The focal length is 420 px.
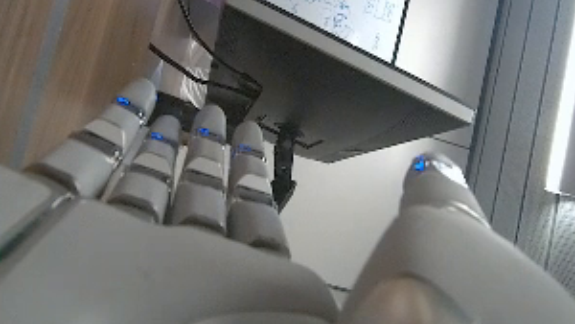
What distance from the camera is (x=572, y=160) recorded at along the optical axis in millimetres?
1640

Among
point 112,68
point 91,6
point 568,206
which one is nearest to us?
point 91,6

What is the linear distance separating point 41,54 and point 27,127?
4.0 centimetres

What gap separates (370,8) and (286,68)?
151.7 centimetres

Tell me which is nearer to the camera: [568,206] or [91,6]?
[91,6]

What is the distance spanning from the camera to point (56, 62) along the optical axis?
26.1 centimetres

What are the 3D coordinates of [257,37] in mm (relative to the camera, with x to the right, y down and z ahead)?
(-40, -155, 557)

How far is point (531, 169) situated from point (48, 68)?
209.2cm

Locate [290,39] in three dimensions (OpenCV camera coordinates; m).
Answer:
(0.003, -0.147, 0.536)

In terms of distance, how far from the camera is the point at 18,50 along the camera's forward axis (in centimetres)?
21.3

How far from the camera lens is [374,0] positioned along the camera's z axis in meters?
1.955

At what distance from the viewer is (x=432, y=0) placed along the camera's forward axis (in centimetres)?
217.5

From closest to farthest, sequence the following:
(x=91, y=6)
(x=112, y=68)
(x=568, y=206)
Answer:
1. (x=91, y=6)
2. (x=112, y=68)
3. (x=568, y=206)

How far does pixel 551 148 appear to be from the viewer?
1.690 metres

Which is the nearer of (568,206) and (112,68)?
(112,68)

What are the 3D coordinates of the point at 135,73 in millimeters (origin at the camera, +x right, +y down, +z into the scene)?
(-170, -92, 465)

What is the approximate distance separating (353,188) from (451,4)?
1.065 meters

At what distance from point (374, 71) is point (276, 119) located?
272mm

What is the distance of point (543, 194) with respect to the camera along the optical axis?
1862mm

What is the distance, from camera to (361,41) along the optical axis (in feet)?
6.516

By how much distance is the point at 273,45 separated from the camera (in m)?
0.559

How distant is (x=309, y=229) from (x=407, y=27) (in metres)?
1.145
